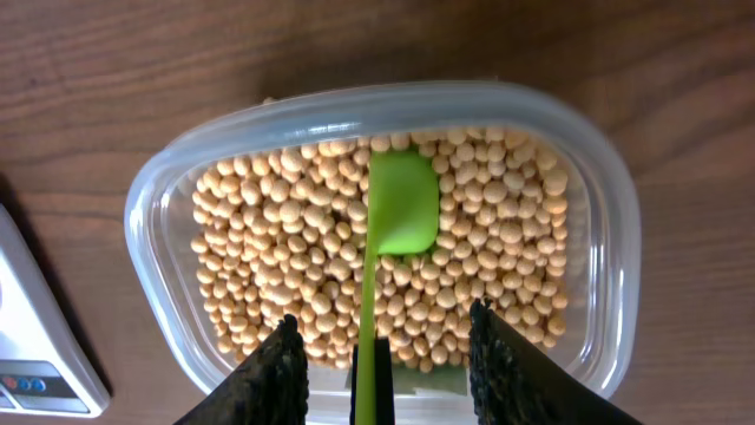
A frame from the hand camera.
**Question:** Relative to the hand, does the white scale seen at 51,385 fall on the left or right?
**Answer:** Left

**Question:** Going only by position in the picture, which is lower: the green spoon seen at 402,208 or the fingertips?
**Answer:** The fingertips

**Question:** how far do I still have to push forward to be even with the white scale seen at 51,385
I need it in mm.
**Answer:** Roughly 119mm

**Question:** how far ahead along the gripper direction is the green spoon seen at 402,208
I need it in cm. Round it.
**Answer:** Roughly 5cm

